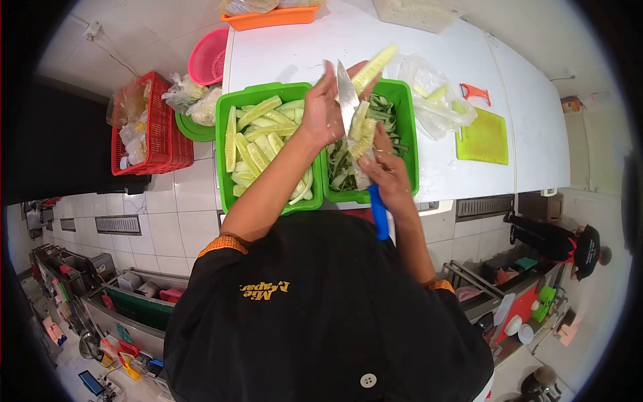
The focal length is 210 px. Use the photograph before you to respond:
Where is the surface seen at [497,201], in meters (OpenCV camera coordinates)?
(1.935, -0.019, 1.699)

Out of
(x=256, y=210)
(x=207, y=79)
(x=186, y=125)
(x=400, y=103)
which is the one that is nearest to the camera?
(x=256, y=210)

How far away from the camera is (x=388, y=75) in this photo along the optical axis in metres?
0.517

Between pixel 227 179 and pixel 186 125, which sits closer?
pixel 227 179

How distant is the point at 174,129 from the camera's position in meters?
1.069

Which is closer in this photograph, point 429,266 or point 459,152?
point 429,266

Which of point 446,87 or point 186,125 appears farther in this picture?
point 186,125

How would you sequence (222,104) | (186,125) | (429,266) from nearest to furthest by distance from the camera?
(429,266) < (222,104) < (186,125)

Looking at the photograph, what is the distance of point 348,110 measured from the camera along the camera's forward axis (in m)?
0.264

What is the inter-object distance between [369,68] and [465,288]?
4.985 ft

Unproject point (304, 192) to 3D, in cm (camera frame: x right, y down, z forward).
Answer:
(-4.5, -2.4, 47.6)

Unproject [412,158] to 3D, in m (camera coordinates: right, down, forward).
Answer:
(0.220, -0.110, 0.474)

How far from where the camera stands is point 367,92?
311mm

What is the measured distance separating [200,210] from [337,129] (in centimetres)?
148.9

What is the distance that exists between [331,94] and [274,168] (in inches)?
5.94

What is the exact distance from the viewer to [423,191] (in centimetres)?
58.1

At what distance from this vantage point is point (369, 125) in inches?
10.61

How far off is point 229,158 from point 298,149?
0.721ft

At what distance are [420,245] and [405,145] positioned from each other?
0.269 metres

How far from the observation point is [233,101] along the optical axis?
0.426 meters

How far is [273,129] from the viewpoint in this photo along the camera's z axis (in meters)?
0.443

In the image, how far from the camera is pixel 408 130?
465mm

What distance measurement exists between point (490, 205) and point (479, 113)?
65.42 inches
